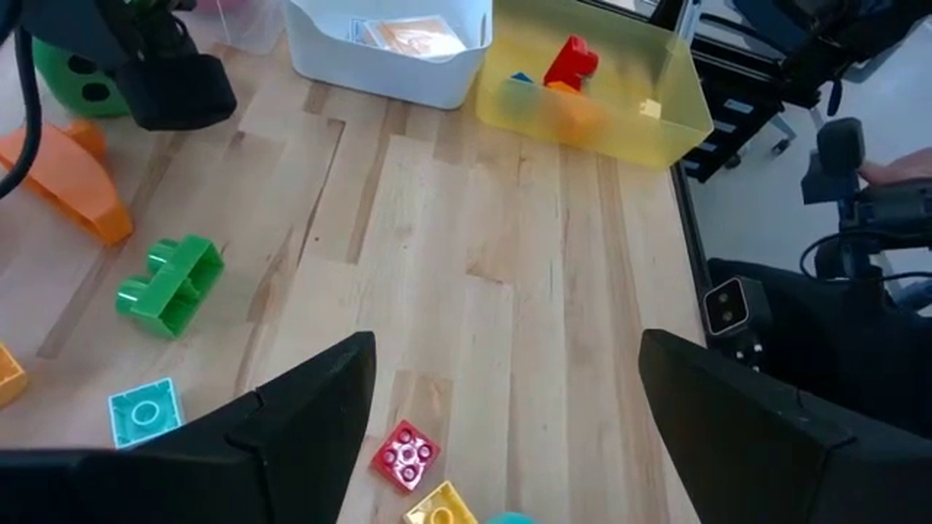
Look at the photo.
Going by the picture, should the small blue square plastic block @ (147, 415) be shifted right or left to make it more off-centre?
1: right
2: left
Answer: 2
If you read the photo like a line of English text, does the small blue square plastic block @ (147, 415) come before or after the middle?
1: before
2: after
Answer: 1
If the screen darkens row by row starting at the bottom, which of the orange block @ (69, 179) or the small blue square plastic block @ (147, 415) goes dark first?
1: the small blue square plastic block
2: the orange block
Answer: 1
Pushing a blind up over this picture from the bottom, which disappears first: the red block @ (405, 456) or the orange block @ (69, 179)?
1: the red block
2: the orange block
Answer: 1
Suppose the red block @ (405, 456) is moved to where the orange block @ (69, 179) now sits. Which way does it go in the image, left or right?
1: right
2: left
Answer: 2
